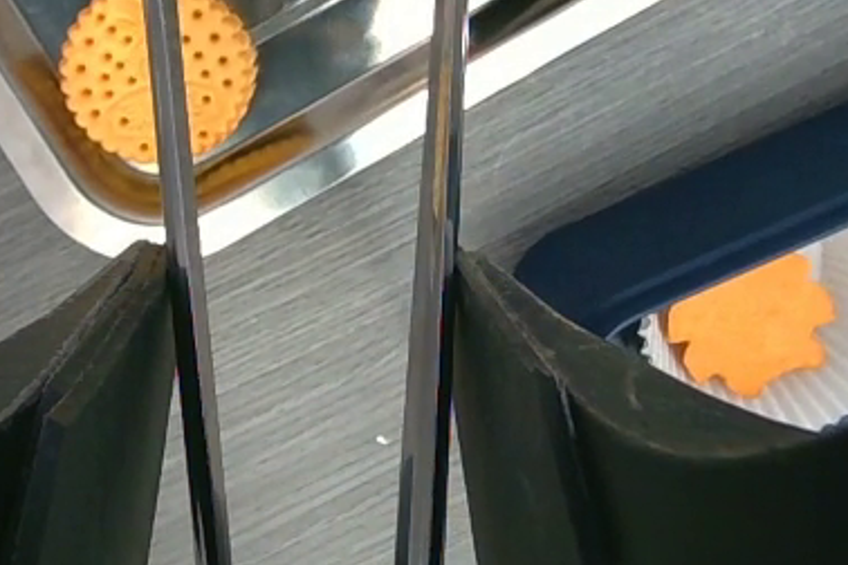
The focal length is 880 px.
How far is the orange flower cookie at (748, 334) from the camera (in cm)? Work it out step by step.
Real size ≈ 4.2 cm
Edge pixels: (685, 364), (829, 297)
Apparent size = √((829 - 685)² + (364 - 297)²) = 159 px
Depth = focal length × real size / apparent size = 880 × 4.2 / 159 = 23.2 cm
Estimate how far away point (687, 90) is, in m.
0.236
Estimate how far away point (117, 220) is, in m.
0.227
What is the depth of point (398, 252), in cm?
24.2
